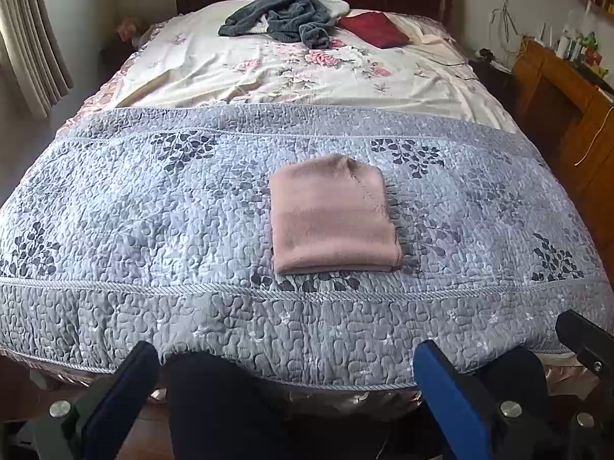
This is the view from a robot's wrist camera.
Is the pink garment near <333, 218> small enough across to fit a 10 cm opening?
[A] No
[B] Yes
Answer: A
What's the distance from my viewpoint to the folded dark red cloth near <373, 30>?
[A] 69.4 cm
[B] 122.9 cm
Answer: B
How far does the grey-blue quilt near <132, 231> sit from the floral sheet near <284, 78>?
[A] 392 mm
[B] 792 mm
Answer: B
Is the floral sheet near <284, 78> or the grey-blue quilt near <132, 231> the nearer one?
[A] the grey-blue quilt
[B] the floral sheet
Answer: A
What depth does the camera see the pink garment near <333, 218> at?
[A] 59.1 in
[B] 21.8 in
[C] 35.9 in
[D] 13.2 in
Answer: B
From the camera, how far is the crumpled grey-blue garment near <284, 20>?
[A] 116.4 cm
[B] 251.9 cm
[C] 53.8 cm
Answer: A
